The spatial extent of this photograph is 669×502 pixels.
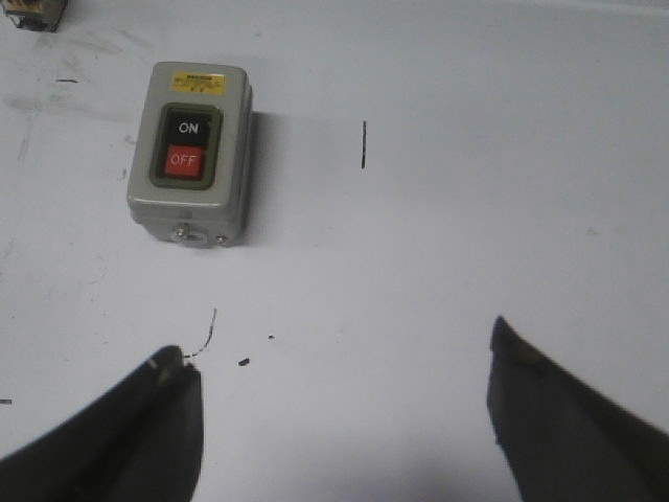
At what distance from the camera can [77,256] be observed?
31.1 centimetres

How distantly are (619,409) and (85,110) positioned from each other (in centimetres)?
36.0

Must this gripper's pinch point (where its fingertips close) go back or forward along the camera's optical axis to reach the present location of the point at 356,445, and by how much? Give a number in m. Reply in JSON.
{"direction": "forward", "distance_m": 0.163}

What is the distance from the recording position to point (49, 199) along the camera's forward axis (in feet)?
1.06

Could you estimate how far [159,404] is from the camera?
0.10 meters

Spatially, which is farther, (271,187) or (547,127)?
(547,127)

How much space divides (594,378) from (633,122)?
0.628ft

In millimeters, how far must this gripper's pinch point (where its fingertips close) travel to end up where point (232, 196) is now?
183

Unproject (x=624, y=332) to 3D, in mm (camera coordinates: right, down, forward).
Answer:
(176, 56, 312)

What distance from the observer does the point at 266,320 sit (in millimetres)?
303

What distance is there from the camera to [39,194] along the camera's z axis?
326 mm

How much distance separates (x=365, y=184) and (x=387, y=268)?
0.197 ft

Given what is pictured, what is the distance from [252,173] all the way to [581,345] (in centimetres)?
22.9

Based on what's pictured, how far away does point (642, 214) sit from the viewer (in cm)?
34.5

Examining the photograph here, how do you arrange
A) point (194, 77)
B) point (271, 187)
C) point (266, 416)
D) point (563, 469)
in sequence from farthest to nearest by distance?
point (271, 187), point (194, 77), point (266, 416), point (563, 469)

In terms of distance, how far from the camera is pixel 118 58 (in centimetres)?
37.0

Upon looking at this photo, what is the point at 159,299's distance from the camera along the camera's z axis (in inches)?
11.97

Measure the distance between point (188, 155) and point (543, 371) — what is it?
0.23 m

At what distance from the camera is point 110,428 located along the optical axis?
80 mm

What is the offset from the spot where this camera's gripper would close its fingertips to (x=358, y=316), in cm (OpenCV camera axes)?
(1.3, 1.4, 19.1)

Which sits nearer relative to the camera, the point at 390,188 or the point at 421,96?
the point at 390,188

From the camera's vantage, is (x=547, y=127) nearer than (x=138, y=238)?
No

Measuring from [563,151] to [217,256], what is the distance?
0.25 metres

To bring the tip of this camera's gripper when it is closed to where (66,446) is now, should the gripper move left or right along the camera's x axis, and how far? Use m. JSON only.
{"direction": "left", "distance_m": 0.042}

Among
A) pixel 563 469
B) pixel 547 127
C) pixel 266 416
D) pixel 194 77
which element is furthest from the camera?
pixel 547 127

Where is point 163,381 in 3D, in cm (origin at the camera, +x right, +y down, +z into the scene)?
(-3.2, 2.7, 9.7)

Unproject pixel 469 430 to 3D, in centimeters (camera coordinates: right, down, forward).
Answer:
(7.6, 10.6, 28.6)
